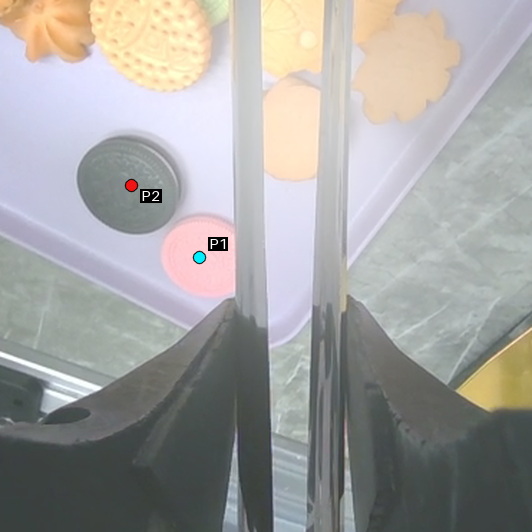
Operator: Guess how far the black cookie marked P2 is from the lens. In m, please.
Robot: Around 0.251 meters.
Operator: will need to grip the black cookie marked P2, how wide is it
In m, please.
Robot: Around 0.045 meters, I'd say.
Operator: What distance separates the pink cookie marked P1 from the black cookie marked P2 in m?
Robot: That's roughly 0.048 meters.
